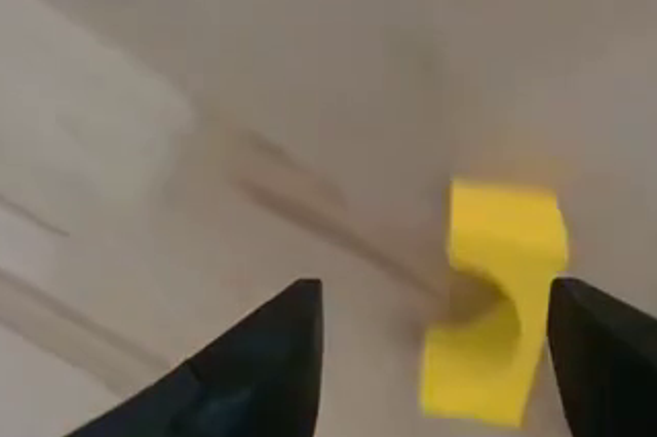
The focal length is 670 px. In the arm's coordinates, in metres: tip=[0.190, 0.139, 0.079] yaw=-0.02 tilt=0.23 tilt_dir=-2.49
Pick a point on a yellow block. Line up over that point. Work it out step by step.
Yellow block: at (510, 228)
Going straight down, the gripper lands at: (475, 121)
Offset right in the image ≈ 0.011 m
Offset up in the image ≈ -0.021 m
Image right, in the arm's axes = (cos(yaw), sin(yaw)) = (cos(-0.02), sin(-0.02)) = (1.000, -0.020)
Image up, in the arm's axes = (-sin(yaw), cos(yaw)) = (0.020, 1.000)
Move = offset right · image right + offset up · image up = 0.011 · (1.000, -0.020) + (-0.021) · (0.020, 1.000) = (0.011, -0.021) m
New position = tip + move = (0.190, 0.139) + (0.011, -0.021) = (0.201, 0.118) m
Length of the move = √(0.011² + (-0.021)²) = 0.024 m
Lined up before moving (within 0.02 m)? 0.024 ≥ 0.02, so no
